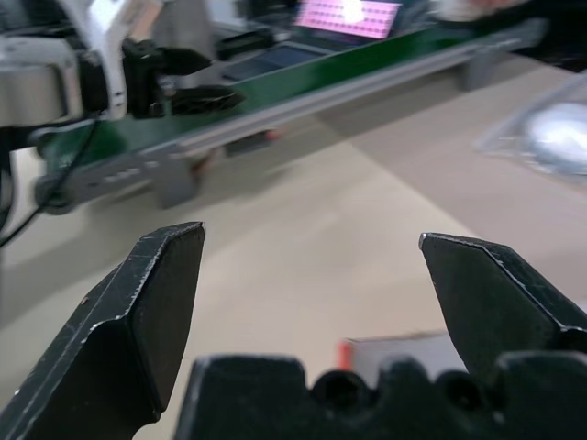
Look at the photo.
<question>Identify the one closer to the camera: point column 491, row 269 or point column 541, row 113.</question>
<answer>That's point column 491, row 269.</answer>
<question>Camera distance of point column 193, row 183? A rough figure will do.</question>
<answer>The camera is 38 centimetres from point column 193, row 183.</answer>
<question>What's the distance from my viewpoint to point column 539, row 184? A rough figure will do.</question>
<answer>Looks like 36 centimetres.</answer>
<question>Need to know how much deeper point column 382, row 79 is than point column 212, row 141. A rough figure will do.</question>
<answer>The gap is 7 centimetres.</answer>
